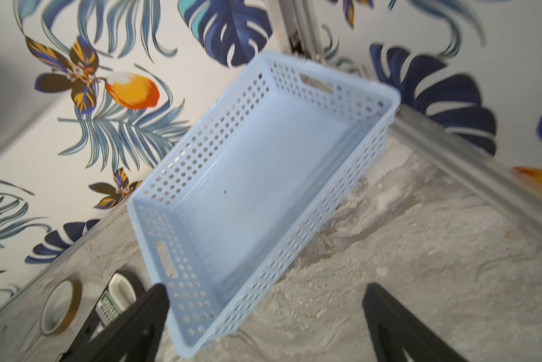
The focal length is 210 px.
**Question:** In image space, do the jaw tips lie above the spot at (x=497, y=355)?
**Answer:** yes

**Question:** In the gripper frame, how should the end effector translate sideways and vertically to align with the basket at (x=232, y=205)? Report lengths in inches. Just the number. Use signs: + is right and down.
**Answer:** (-2.7, 4.8)

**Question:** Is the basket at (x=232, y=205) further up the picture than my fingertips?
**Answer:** yes

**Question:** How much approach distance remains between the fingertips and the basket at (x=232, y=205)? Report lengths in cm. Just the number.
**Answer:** 25.3

